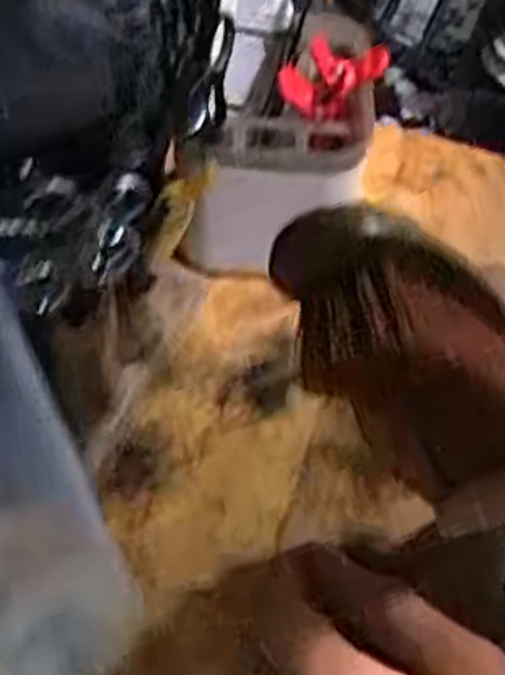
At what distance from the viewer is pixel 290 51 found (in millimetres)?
448

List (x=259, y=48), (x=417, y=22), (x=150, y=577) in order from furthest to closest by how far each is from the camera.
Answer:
(x=417, y=22) → (x=259, y=48) → (x=150, y=577)

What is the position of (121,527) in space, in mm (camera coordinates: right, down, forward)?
(-58, 83, 420)

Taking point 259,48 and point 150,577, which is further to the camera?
point 259,48

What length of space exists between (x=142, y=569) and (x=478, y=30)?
5.667 feet

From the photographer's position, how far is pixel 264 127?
1.402 feet

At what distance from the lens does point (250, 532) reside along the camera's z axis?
0.43m

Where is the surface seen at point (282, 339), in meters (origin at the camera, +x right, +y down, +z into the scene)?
(0.015, 0.001, 0.472)

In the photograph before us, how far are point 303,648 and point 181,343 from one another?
221 mm

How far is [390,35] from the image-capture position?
168.9 centimetres

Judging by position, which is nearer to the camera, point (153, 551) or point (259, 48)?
point (153, 551)

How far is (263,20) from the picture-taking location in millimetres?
450

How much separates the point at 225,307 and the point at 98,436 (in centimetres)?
9.5

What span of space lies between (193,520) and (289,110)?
0.630 feet

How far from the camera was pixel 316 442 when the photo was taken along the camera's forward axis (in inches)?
17.42

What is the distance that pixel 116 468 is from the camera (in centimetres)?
43.4

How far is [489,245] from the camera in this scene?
51.9cm

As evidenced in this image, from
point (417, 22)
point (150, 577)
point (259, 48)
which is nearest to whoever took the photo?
point (150, 577)

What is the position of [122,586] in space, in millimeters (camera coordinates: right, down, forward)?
(-56, 106, 411)

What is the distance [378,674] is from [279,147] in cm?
23.9

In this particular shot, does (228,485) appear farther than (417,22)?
No

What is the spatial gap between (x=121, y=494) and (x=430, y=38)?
1.53 metres

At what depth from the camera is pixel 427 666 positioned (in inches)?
10.85
